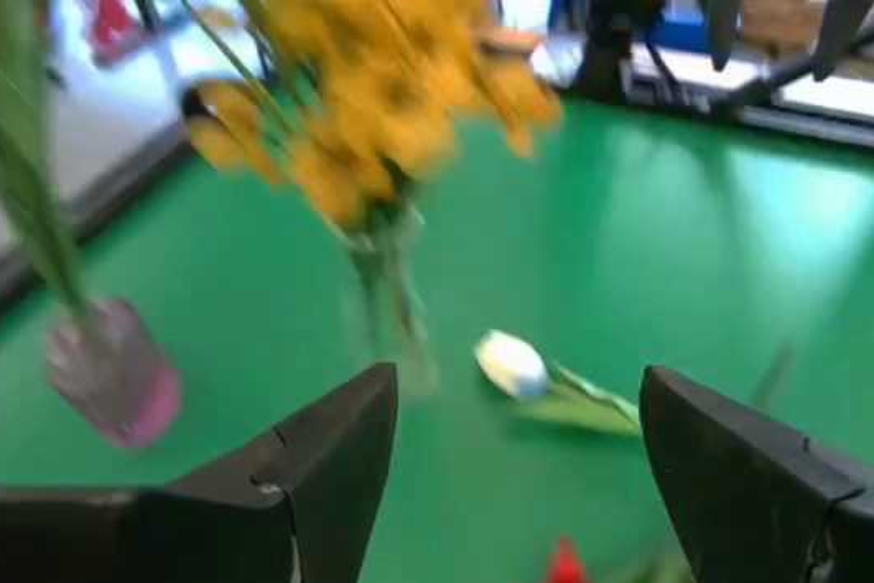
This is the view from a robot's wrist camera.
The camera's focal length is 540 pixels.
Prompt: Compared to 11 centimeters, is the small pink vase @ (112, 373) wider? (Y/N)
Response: N

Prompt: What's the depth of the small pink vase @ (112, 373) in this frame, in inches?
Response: The small pink vase @ (112, 373) sits 12.2 inches from the camera.

